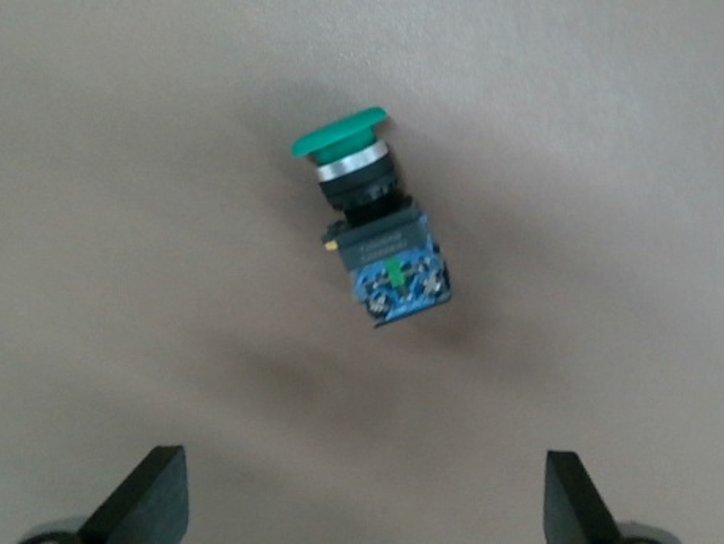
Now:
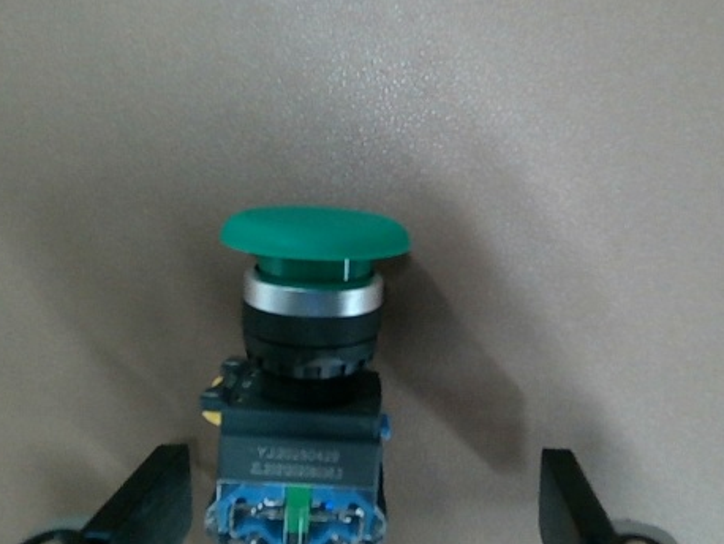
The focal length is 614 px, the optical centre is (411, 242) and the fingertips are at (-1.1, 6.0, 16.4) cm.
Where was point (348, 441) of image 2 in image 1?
[402, 225]
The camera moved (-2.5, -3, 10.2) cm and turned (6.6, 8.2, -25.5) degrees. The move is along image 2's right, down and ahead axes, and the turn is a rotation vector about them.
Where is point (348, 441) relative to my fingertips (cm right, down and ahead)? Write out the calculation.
Same point in image 1: (402, 225)
Lens distortion: small
Corrected for the turn = (402, 225) rotated by (-6.6, -8.2, 25.5) degrees = (309, 272)
Shift in y = 272 - 441 = -169 px
Pixels from centre = 272 - 242 = 30 px
Depth = (focal length * move down - pixels from centre * move ahead) / shift = (614 * (-3) - 30 * 10.2) / (-169) = (-1842 - 306) / (-169) = -2148 / (-169) = 12.7 cm
Right of the camera = (x - centre x) * depth / focal length = (348 - 411) * 12.7 / 614 = -1.3 cm
Down from the camera = (y - centre y) * depth / focal length = (441 - 242) * 12.7 / 614 = 4.1 cm
From the fingertips = (right, down, depth) - fingertips = (-1.3, 4.1, 12.7) - (-1.1, 6.0, 16.4) = (-0.2, -1.9, -3.7) cm
Between the fingers? no
